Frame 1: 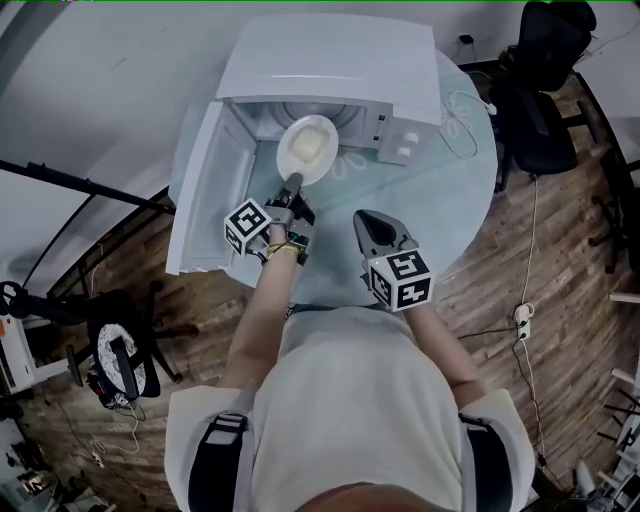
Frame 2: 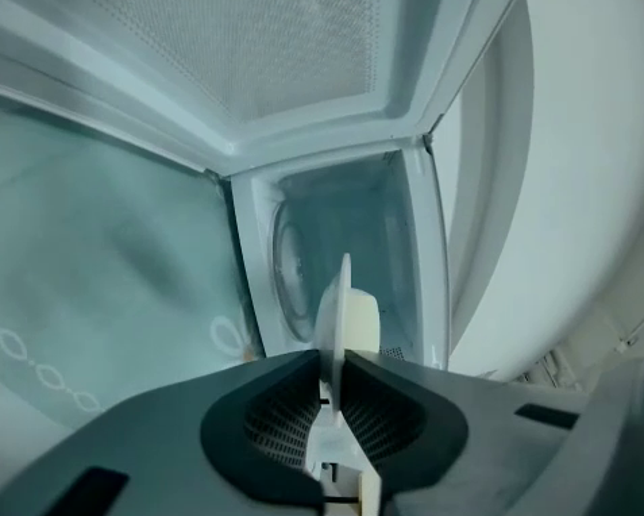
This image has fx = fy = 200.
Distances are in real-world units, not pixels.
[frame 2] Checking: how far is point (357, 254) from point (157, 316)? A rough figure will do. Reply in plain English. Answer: It's about 41 cm.
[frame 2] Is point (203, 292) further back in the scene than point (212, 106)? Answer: yes
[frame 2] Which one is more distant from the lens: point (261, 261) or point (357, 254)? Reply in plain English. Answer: Point (357, 254), I'd say.
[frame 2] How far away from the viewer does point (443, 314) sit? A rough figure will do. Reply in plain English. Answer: Point (443, 314) sits about 21 cm away.
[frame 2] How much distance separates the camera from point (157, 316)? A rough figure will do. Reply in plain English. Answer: Point (157, 316) sits about 14 cm away.
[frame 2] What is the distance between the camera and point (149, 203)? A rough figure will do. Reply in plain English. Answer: About 14 cm from the camera.
